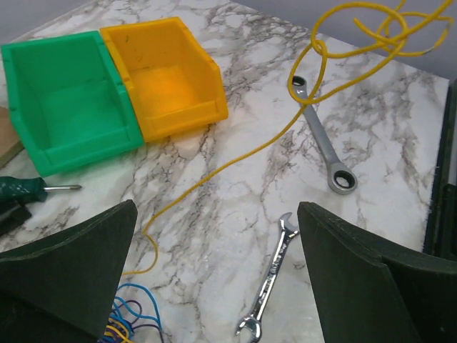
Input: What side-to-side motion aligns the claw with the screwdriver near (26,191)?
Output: I'd say 218 millimeters to the left.
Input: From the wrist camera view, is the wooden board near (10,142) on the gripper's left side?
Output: yes
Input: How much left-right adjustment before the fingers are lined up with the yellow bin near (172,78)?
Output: Probably 89 millimeters to the left.
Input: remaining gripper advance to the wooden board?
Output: About 176 millimeters.
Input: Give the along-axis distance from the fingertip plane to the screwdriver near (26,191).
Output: 100 millimeters.
